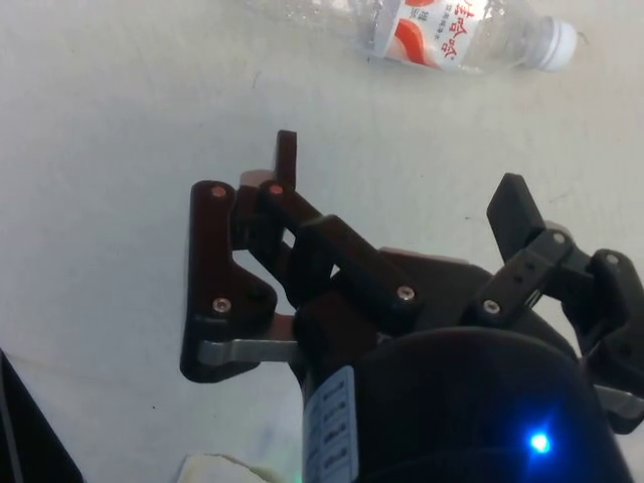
- the bottle at [443, 26] z-depth: 36.6 centimetres
- the bottle at [443, 26] to the point at [144, 155] straight line: 24.7 centimetres
- range to the point at [144, 155]: 48.0 centimetres
- more distant of the point at [379, 202] / the point at [403, 50]: the point at [379, 202]
- the point at [205, 453] camera distance: 71.5 centimetres
- camera proximity the point at [47, 88] vs the point at [242, 443]: the point at [47, 88]
